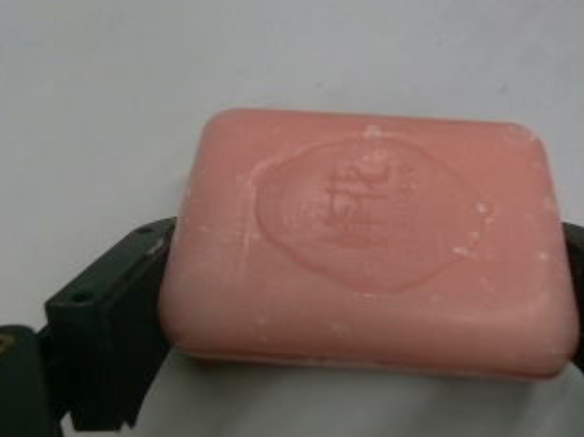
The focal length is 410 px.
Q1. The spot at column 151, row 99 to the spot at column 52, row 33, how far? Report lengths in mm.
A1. 49 millimeters

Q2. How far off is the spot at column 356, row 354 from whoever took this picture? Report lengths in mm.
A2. 67 millimeters

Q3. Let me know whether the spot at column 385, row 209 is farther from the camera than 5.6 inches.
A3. No

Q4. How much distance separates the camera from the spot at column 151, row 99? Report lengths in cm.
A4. 13.0 centimeters

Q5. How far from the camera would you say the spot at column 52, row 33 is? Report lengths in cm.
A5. 14.5 centimeters

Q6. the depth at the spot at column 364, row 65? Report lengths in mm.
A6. 132 millimeters

